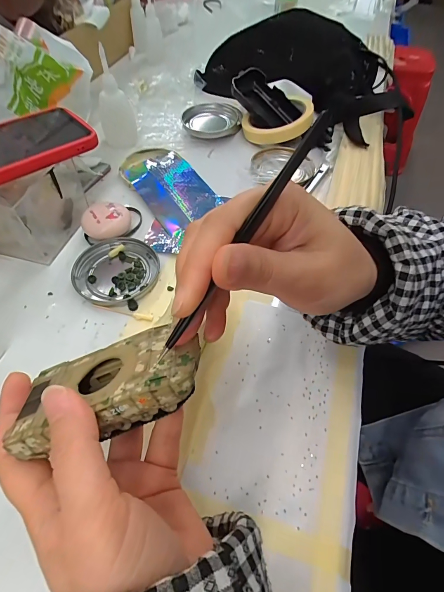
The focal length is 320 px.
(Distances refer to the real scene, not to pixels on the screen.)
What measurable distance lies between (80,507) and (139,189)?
333 mm

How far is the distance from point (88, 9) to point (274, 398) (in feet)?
2.113

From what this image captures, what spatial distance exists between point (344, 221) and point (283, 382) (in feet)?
0.418

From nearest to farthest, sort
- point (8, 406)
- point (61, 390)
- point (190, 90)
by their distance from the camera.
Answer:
point (61, 390), point (8, 406), point (190, 90)

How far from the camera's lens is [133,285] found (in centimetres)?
30.1

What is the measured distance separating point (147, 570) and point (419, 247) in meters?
0.224

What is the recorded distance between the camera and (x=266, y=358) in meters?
0.261

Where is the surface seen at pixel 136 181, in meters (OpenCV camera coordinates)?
(-0.100, -0.134, 0.376)

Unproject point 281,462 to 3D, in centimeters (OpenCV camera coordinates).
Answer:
(4.1, 11.3, 21.8)

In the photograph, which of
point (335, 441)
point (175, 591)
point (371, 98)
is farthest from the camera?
point (371, 98)

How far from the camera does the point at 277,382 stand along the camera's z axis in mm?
251

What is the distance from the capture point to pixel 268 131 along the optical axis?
1.385ft

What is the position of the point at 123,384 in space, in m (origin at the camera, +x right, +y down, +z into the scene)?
(-0.046, 0.041, 0.149)

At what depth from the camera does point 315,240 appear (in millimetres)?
159

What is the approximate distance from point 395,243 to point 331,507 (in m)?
0.170

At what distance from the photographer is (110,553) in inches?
4.32

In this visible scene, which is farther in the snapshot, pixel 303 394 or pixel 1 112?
pixel 1 112

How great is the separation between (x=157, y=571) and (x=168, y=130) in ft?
1.603

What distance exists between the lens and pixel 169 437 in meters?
0.175

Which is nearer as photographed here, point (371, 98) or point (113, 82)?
point (113, 82)

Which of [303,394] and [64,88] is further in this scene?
[64,88]

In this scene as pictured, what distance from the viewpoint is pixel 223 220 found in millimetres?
136

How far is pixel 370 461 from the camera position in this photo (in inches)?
14.98
